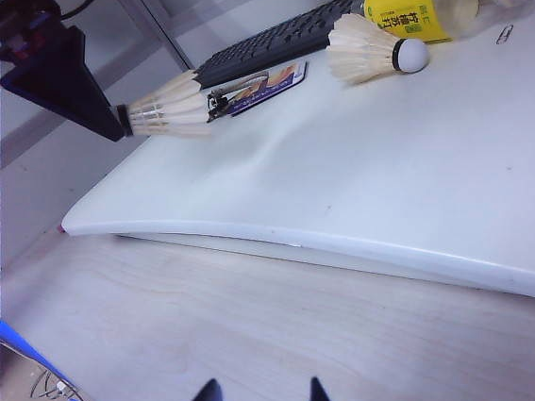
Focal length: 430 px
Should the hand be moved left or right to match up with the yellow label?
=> right
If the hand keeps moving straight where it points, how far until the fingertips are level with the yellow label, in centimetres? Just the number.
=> 36.2
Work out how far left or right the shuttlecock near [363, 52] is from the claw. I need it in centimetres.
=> right: 5.2
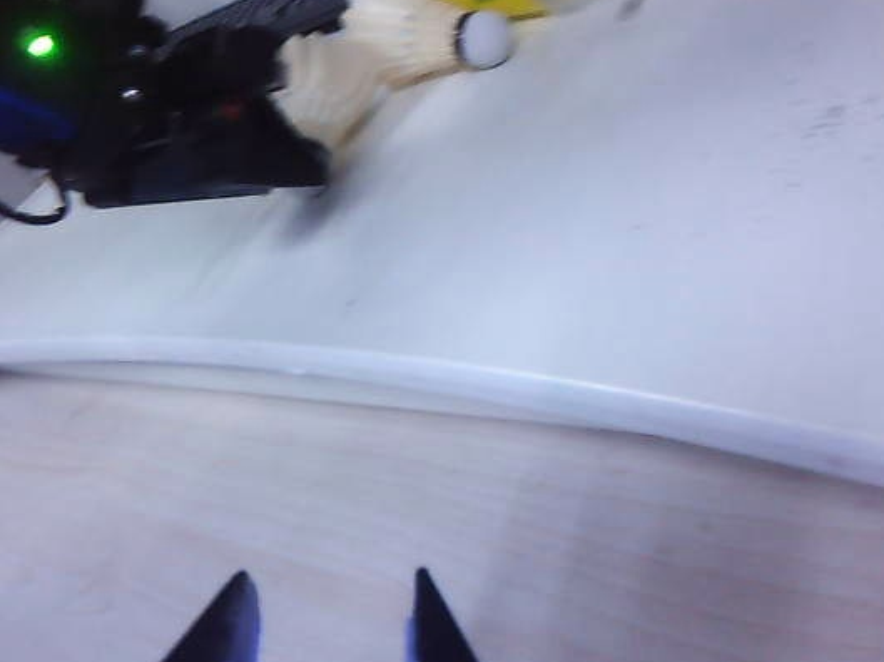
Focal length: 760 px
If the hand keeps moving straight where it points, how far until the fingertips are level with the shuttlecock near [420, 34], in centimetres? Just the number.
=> 34.0
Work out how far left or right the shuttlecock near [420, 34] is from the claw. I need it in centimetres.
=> right: 0.8
